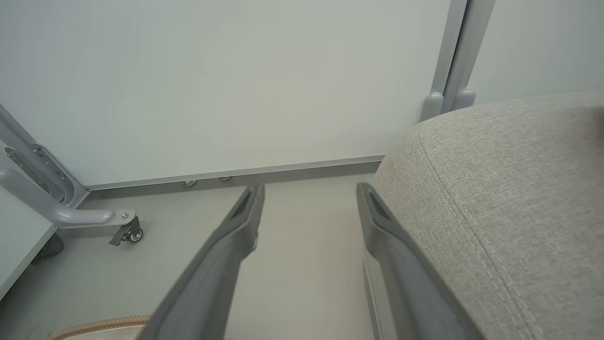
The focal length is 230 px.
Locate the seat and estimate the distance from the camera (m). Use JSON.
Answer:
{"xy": [509, 188], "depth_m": 0.156}

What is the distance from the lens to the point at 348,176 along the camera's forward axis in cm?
65.7

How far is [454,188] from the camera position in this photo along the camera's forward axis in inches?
7.09

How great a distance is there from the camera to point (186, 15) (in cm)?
38.7

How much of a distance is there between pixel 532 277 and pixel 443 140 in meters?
0.13

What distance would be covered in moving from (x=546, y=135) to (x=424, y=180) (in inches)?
3.83

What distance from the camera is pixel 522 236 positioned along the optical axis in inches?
5.29

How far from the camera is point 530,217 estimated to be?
13.8 centimetres

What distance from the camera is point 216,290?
2.46 inches

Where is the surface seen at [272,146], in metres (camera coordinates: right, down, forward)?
(-0.071, -0.056, 0.569)

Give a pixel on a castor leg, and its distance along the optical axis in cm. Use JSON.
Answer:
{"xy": [128, 231], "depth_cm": 55.0}

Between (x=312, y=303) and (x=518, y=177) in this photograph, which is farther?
(x=312, y=303)

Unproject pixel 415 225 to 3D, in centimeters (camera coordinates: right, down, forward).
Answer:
(9.7, 4.8, 19.5)

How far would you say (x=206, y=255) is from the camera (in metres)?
0.07

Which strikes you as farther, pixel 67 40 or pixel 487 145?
pixel 67 40

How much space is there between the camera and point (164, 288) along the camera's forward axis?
487 millimetres

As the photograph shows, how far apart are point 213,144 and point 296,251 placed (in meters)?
0.32

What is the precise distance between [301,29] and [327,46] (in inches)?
2.17

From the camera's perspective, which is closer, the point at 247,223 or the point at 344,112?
the point at 247,223
